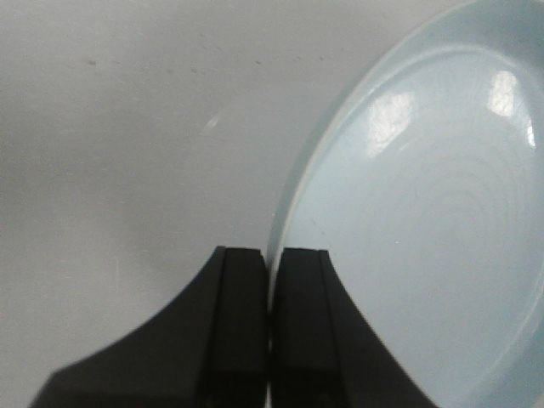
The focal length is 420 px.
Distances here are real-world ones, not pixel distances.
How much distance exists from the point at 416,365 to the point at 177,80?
0.157 m

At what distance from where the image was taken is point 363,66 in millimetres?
224

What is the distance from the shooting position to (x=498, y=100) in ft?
0.488

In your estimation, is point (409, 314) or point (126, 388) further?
point (409, 314)

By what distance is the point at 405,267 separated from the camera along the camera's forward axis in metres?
0.149

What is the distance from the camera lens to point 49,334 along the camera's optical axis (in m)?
0.180

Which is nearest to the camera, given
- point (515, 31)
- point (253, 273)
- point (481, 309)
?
point (253, 273)

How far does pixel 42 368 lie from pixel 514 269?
0.671 ft

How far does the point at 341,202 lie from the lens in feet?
0.432

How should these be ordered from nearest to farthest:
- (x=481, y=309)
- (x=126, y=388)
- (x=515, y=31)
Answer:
(x=126, y=388)
(x=515, y=31)
(x=481, y=309)

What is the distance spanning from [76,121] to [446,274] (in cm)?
16.2

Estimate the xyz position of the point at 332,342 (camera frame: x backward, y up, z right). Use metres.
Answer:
(-0.078, -0.029, 0.011)

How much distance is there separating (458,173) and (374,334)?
8.7 centimetres

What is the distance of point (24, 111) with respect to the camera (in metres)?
0.171

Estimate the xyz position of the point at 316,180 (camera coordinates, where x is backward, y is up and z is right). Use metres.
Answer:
(-0.127, 0.001, 0.013)

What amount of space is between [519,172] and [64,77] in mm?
188

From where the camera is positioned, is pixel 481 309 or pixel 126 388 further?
pixel 481 309

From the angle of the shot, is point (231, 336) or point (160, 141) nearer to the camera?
point (231, 336)

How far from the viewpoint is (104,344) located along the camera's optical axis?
18.8 cm

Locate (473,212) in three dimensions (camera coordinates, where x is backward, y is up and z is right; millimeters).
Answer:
(-157, -10, 75)

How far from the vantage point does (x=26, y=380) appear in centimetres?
17.8

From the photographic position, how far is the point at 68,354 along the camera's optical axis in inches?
7.23

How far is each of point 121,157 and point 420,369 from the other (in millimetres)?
152
